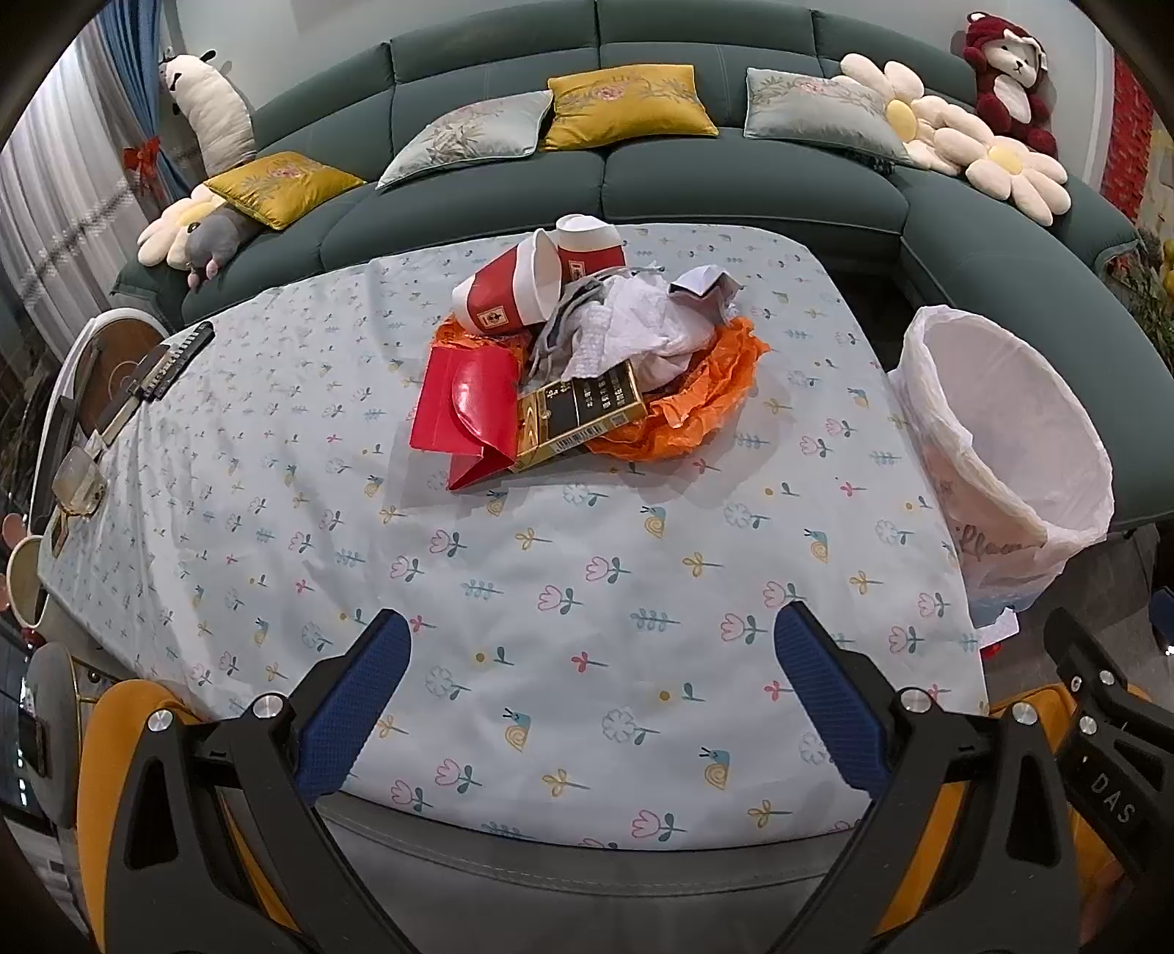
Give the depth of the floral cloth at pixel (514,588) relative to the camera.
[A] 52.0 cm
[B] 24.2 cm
[B]
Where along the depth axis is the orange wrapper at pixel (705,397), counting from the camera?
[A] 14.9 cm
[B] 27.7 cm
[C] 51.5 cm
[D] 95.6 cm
[B]
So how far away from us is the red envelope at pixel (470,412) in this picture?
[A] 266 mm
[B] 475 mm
[A]
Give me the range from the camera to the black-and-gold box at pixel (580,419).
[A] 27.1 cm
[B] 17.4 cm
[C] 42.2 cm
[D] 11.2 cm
[A]
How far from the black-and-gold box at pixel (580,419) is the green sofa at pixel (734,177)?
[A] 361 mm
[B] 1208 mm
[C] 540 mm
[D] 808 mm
[D]
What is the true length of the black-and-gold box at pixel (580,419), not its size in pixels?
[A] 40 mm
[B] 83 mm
[B]
